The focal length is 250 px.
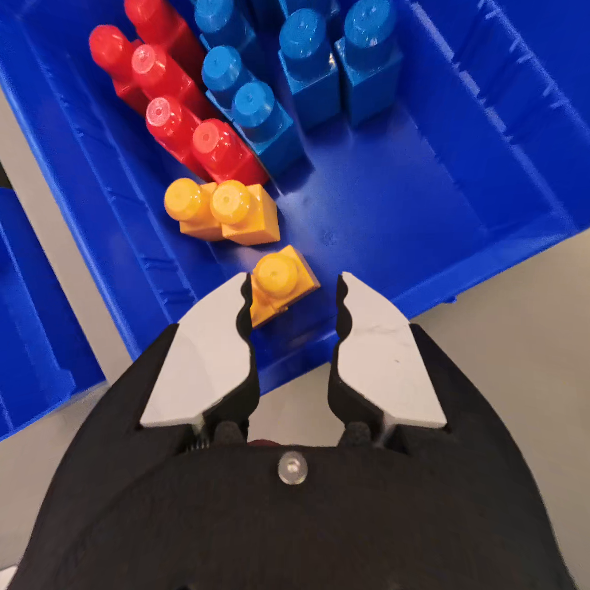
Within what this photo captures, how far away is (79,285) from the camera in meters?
0.251

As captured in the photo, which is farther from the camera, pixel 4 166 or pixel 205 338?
pixel 4 166

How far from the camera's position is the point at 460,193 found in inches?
6.75

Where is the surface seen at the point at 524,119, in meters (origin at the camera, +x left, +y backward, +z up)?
(-0.105, -0.113, 0.080)

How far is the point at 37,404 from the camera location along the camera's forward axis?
0.394 meters

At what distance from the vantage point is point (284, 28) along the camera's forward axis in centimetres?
13.9

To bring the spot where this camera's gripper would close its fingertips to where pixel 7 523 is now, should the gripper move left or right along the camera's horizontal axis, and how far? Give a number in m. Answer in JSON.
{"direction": "left", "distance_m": 0.512}

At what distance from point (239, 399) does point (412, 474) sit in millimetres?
44

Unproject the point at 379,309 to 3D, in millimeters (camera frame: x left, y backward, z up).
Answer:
(-34, -98, -6)

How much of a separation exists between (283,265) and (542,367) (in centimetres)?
18.5

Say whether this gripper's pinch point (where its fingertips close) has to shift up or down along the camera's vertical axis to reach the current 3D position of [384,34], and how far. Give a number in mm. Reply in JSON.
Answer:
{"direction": "up", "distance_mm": 126}

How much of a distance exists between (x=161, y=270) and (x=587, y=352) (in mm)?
278

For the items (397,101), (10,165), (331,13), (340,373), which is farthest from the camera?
(10,165)

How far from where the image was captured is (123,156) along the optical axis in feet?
0.583

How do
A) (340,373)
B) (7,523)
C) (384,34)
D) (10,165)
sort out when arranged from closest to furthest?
(340,373), (384,34), (10,165), (7,523)

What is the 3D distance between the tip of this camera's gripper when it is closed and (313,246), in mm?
63

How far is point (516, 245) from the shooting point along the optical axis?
123mm

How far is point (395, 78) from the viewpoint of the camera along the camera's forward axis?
0.156m

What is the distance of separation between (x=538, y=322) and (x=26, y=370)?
0.653 meters

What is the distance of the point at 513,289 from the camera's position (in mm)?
168

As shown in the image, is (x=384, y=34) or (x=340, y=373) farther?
(x=384, y=34)

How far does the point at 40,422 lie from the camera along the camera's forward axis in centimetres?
41.8

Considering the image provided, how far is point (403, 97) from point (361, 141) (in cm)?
3.8

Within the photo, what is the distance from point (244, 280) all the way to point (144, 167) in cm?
15.2

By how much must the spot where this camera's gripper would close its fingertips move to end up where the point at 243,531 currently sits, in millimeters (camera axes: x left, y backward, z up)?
(8, 102, -50)

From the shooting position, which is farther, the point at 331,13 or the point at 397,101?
the point at 397,101

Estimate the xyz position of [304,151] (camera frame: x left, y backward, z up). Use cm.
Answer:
(-0.8, -19.6, 11.3)
